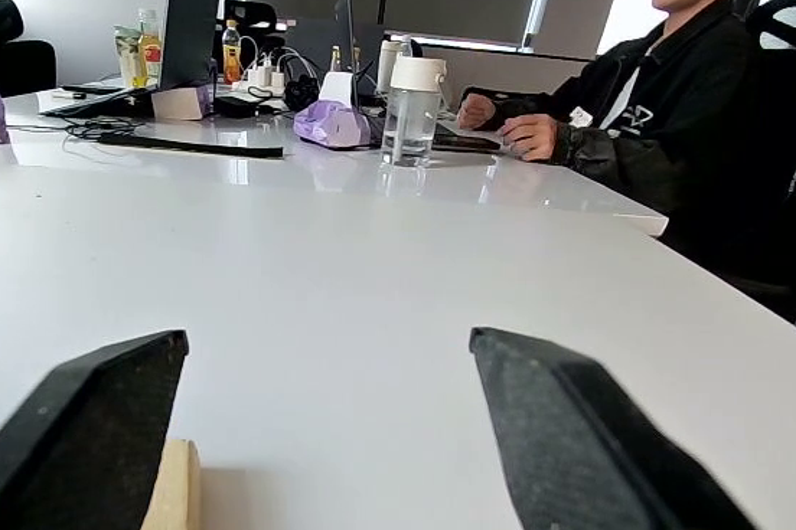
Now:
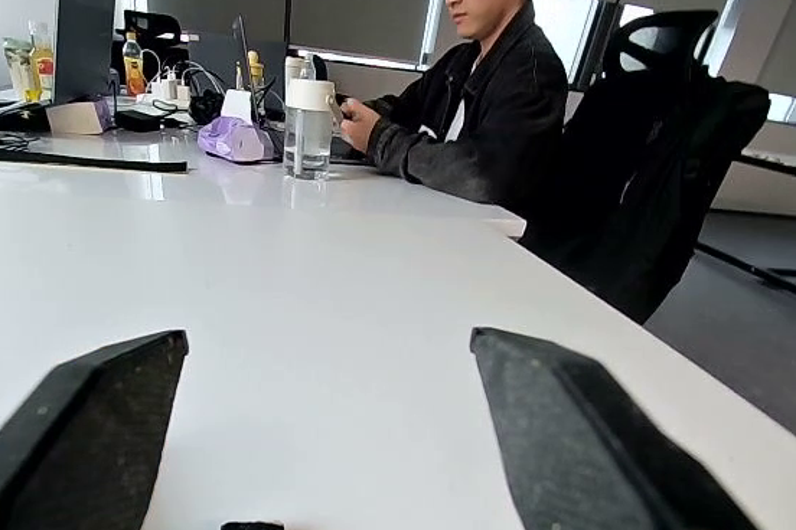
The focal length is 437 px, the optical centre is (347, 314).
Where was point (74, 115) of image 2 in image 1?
[176, 101]
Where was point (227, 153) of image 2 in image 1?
[322, 138]
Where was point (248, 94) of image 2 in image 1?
[350, 76]
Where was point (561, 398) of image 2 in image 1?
on the gripper
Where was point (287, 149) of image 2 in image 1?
[387, 133]
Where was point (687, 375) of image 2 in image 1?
out of view
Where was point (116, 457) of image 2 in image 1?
on the gripper
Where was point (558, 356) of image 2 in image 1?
on the gripper
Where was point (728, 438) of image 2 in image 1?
out of view
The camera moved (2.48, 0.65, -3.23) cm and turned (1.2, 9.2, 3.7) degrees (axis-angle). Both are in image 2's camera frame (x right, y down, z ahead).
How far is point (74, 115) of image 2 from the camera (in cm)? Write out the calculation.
Match in image 1: (176, 101)
Lens distortion: small
With the camera's turn undone = (176, 101) rotated by (-1.2, -9.2, -3.7) degrees = (77, 110)
Parallax in y = 110 - 115 = -5 px, too small to triangulate
Depth ~ 73.6 cm
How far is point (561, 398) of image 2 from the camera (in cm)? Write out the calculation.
Match in image 1: it moves with the camera, so can't triangulate
Depth ~ 6.6 cm
